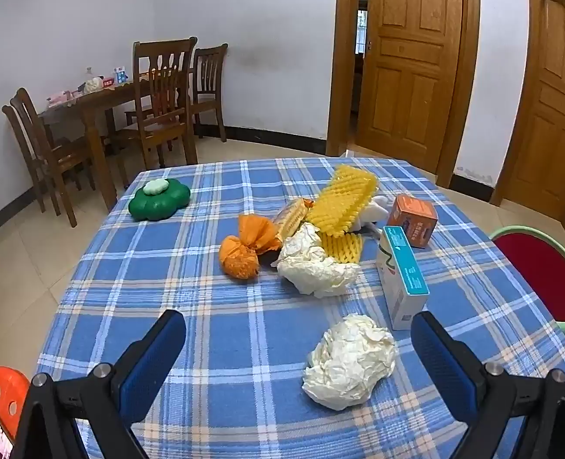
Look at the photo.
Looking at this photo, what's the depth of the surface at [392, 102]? 73.0 inches
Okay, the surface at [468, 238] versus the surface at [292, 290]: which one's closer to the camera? The surface at [292, 290]
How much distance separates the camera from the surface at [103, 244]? 11.9 inches
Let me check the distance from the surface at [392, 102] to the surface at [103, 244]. 86.0 inches
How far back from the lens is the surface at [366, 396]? 5.6 inches
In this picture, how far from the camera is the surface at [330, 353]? 6.2 inches
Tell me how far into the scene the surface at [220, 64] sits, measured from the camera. 76.8 inches
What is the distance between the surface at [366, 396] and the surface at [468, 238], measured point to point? 10.9 inches
